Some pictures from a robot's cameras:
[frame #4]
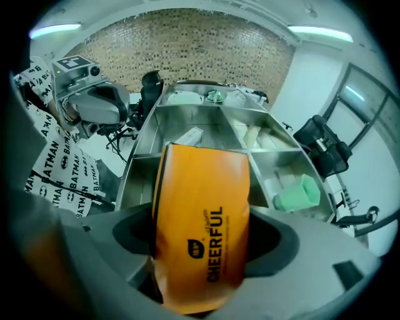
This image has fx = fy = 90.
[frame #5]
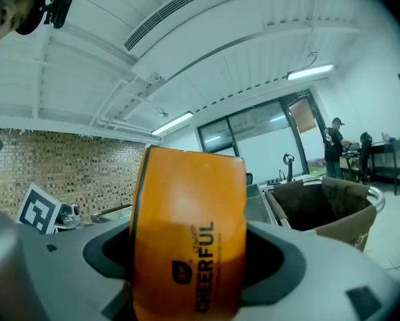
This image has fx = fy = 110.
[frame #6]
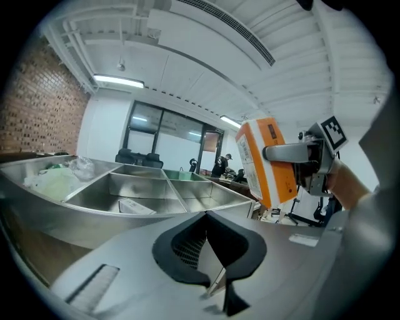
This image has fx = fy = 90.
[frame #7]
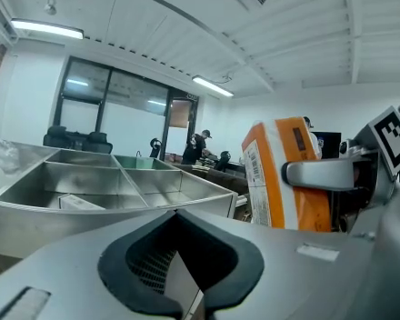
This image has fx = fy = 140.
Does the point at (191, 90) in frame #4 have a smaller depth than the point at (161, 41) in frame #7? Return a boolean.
true
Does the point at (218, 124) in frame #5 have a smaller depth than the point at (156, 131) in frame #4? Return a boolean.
false
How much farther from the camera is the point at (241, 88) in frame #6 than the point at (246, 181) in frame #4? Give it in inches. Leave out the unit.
57.2
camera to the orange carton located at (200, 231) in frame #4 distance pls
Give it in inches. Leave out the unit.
2.7
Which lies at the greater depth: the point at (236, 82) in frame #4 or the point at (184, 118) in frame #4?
point at (236, 82) in frame #4
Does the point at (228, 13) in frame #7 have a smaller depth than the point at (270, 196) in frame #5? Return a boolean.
false
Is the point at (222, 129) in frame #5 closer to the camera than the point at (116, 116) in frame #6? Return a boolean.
false
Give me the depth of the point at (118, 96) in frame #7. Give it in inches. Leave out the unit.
88.5
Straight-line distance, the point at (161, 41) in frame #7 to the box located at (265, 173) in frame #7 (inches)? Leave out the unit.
98.7
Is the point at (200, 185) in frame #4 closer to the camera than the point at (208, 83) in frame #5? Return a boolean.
true
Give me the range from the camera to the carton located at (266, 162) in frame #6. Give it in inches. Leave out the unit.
5.8
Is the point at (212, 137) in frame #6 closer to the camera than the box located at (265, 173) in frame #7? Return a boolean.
false
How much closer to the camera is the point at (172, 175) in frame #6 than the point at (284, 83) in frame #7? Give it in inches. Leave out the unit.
86.9
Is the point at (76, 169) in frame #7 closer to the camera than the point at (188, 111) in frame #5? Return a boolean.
true
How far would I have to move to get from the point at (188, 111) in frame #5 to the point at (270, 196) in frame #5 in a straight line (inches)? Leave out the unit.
83.6
